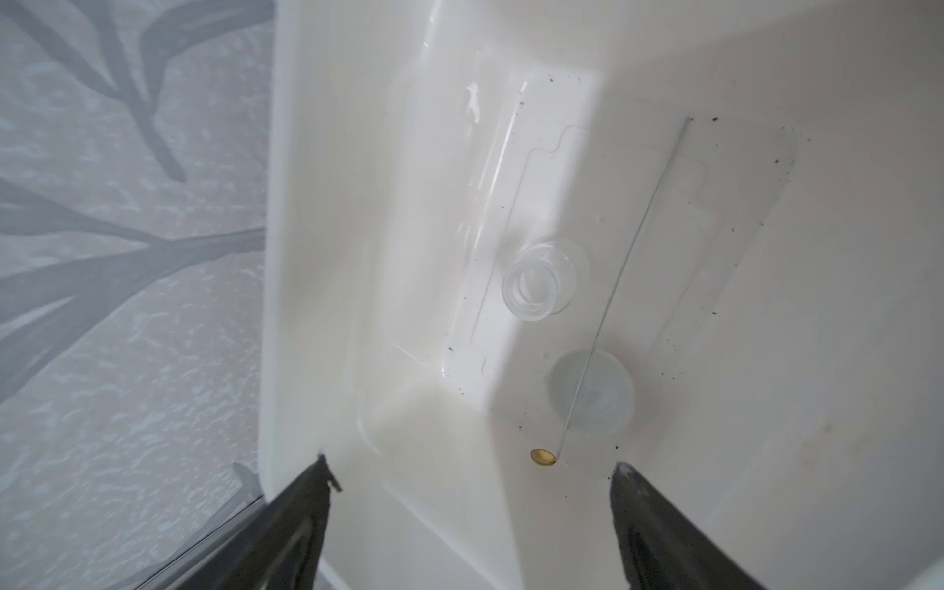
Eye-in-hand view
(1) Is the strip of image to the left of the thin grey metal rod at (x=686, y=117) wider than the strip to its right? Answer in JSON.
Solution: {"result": "yes"}
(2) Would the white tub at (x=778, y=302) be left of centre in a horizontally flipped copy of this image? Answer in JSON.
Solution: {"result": "yes"}
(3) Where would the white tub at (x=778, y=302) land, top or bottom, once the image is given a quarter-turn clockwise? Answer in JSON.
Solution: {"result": "bottom"}
